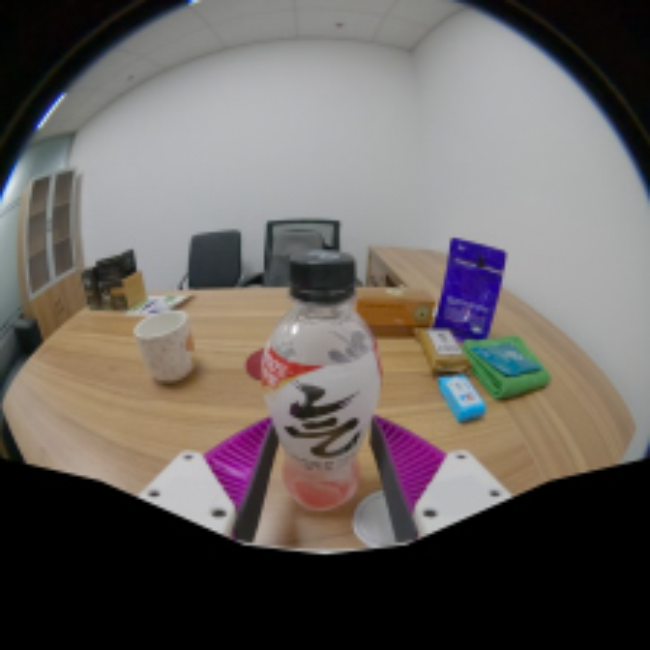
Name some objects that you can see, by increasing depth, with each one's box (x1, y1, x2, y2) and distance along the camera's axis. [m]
white round lid: [354, 490, 398, 548], 0.168 m
white paper cup: [133, 310, 194, 383], 0.290 m
blue small packet: [438, 374, 488, 424], 0.301 m
green cloth: [461, 337, 551, 400], 0.312 m
teal packet: [473, 342, 543, 377], 0.343 m
gold snack packet: [415, 328, 470, 374], 0.378 m
dark red round coaster: [247, 348, 264, 380], 0.385 m
purple pouch bag: [432, 238, 508, 340], 0.438 m
brown cardboard box: [357, 287, 435, 337], 0.448 m
brown cardboard box: [110, 273, 148, 310], 0.561 m
wooden cabinet: [366, 247, 447, 296], 1.023 m
black office chair: [244, 218, 340, 287], 1.236 m
black office chair: [177, 229, 247, 290], 1.459 m

